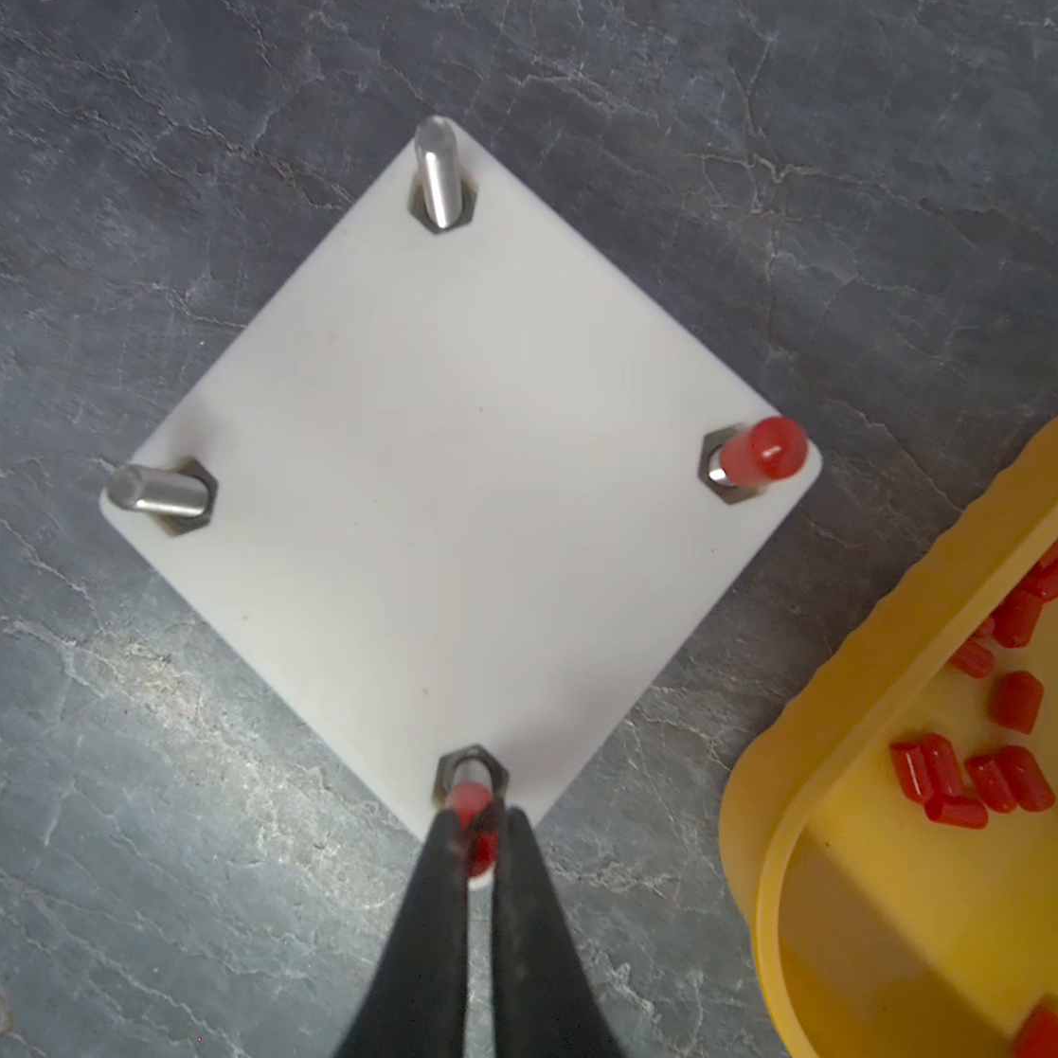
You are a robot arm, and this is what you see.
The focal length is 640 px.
Input: Find which of the white box located at [444, 489] and the yellow tray located at [770, 822] lies farther from the camera. Reply in plain English.
Output: The yellow tray, by depth.
Input: Set the gripper width for the white box located at [444, 489]: how wide is it? Roughly is fine. Reply in plain English.
Output: About 11cm.
